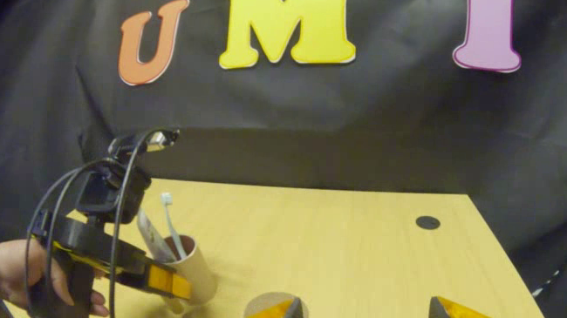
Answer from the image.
Would the spot at column 255, row 212 be farther from the viewpoint than the spot at column 161, row 118? Answer in JSON.
Answer:
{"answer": false}
Need depth of the spot at column 307, row 42 from the camera. [cm] Answer in JSON.
Answer:
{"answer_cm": 62.5}
The spot at column 495, row 4 is further than the spot at column 358, row 313 by how much, in cm? Answer in JSON.
Answer:
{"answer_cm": 7.6}
In this picture, how far from the camera is the spot at column 331, row 229, in cm? Answer in JSON.
Answer:
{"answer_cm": 53.9}
